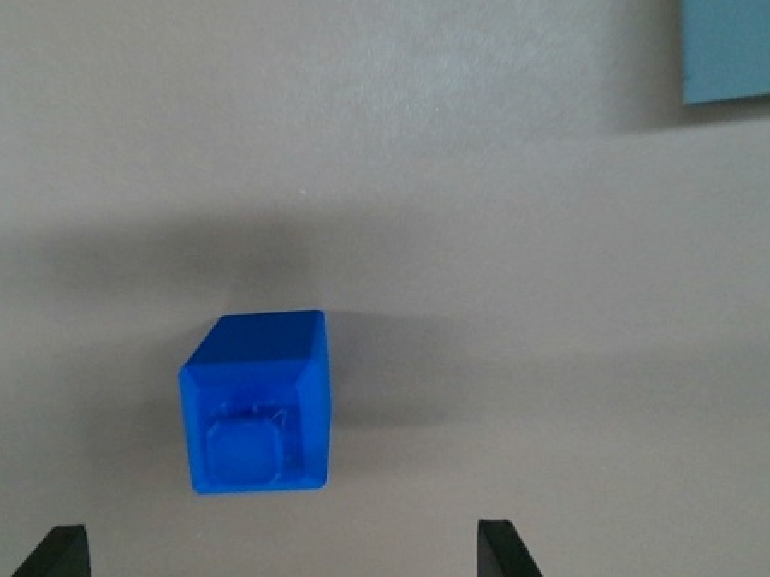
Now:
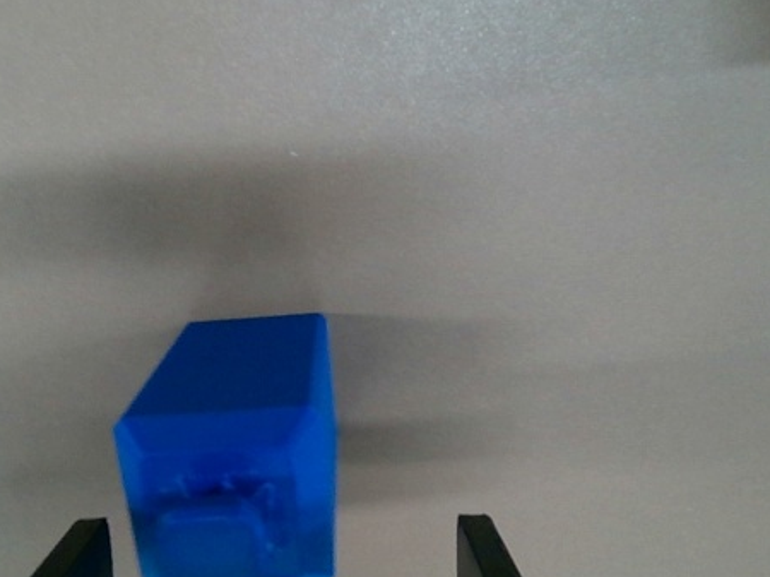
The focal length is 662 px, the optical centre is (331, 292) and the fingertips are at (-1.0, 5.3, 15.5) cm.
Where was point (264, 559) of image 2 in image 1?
[279, 459]
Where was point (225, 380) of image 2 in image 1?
[251, 348]
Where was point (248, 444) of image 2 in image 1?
[269, 383]
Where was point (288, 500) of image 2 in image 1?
[295, 421]
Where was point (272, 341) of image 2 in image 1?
[284, 327]
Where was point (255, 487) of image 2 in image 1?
[274, 412]
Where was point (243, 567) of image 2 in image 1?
[265, 460]
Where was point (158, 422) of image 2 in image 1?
[208, 368]
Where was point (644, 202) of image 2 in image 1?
[559, 231]
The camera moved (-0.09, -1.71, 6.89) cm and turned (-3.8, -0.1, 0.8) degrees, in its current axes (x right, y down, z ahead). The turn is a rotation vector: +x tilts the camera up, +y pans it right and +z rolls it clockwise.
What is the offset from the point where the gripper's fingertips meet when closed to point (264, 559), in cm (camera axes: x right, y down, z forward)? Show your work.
Same point in image 1: (279, 459)
Lens distortion: small
Corrected for the turn = (279, 459) rotated by (3.8, 0.1, -0.8) degrees = (283, 414)
Shift in y = 414 - 559 = -145 px
Pixels from centre = 414 - 292 = 122 px
Depth = (focal length * move down - pixels from centre * move ahead) / shift = (662 * (-1.71) - 122 * 6.89) / (-145) = (-1132.02 - 840.58) / (-145) = -1972.6 / (-145) = 13.6 cm
Right of the camera = (x - centre x) * depth / focal length = (264 - 331) * 13.6 / 662 = -1.4 cm
Down from the camera = (y - centre y) * depth / focal length = (559 - 292) * 13.6 / 662 = 5.5 cm
Offset = (right, down, depth) - fingertips = (-1.4, 5.5, 13.6) - (-1.0, 5.3, 15.5) = (-0.4, 0.2, -1.9) cm
Between the fingers? yes
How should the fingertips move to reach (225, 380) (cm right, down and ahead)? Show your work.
Same point in image 1: (251, 348)
Lens distortion: small
Corrected for the turn = (251, 348) rotated by (3.8, 0.1, -0.8) degrees = (253, 305)
Shift in y = 305 - 380 = -75 px
Pixels from centre = 305 - 292 = 13 px
Depth = (focal length * move down - pixels from centre * move ahead) / shift = (662 * (-1.71) - 13 * 6.89) / (-75) = (-1132.02 - 89.57) / (-75) = -1221.59 / (-75) = 16.3 cm
Right of the camera = (x - centre x) * depth / focal length = (225 - 331) * 16.3 / 662 = -2.6 cm
Down from the camera = (y - centre y) * depth / focal length = (380 - 292) * 16.3 / 662 = 2.2 cm
Offset = (right, down, depth) - fingertips = (-2.6, 2.2, 16.3) - (-1.0, 5.3, 15.5) = (-1.6, -3.1, 0.8) cm
Between the fingers? no
